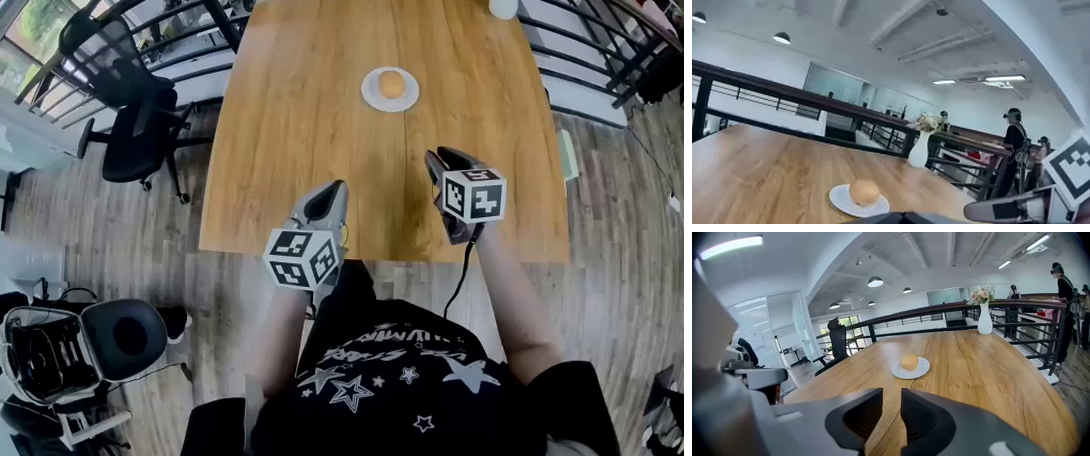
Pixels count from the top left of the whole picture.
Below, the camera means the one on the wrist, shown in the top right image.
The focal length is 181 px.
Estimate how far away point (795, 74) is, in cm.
531.3
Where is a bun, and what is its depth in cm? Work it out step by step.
Location: (863, 192)
Endpoints: (850, 193), (880, 193)
Size in the image = 880 - 850 = 30 px
Physical size: about 7.1 cm
Distance = focal length * physical size / size in the image = 181 * 7.1 / 30 = 42.8 cm
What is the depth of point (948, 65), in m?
5.663
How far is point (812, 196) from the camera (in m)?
0.396
